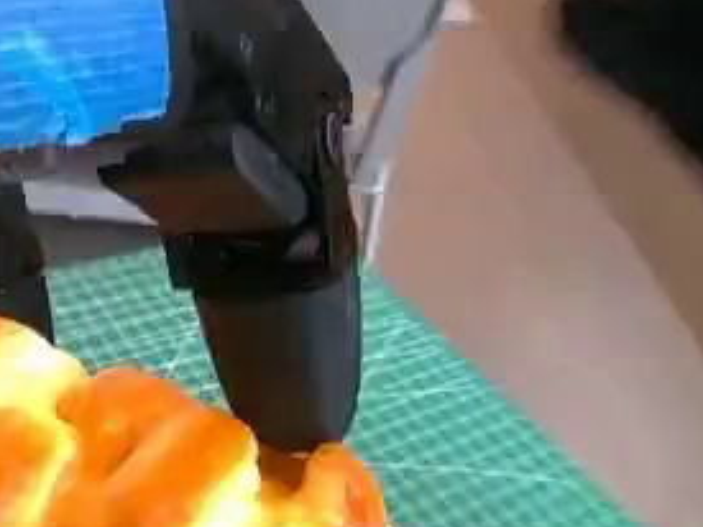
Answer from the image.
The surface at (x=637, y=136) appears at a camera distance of 2431 millimetres.
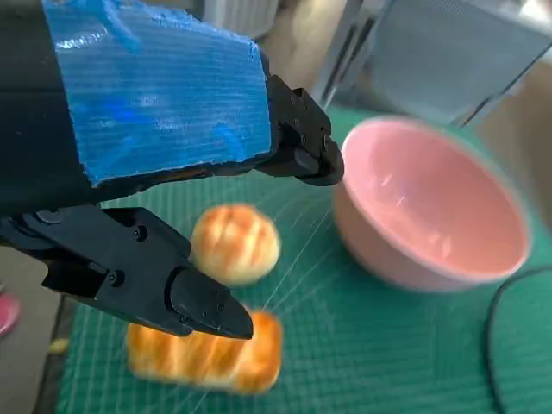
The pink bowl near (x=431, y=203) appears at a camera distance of 408 millimetres.
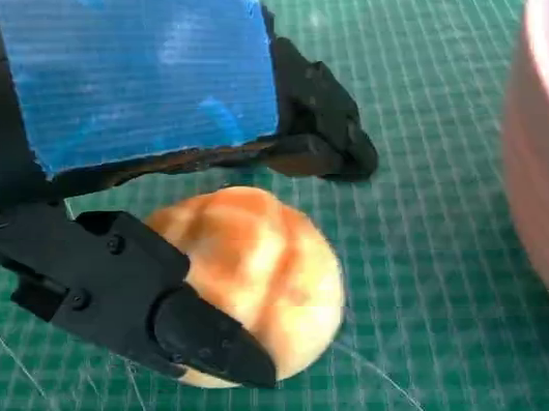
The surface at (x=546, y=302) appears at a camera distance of 160 millimetres.
